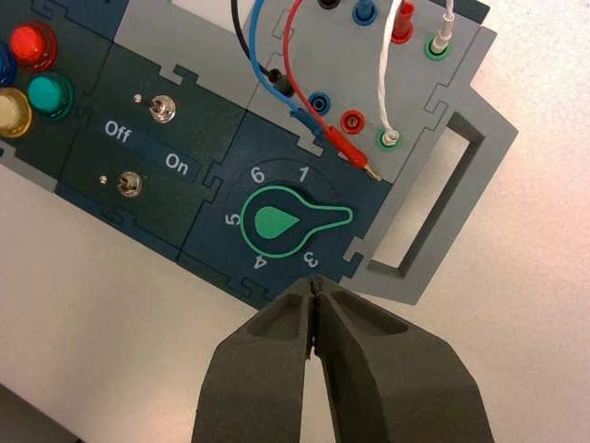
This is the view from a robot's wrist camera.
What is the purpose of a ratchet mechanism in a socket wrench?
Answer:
It allows the wrench to turn a fastener in one direction while the handle swings back freely in the other.
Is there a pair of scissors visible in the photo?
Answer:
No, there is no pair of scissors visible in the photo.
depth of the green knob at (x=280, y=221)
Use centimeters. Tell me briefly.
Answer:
21.8 cm.
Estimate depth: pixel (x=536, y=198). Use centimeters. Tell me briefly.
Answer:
It's roughly 29.5 cm from the lens.
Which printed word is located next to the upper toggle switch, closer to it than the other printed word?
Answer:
The word "Off" is printed next to the upper toggle switch.
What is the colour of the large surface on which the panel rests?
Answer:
Off-white or pale beige.
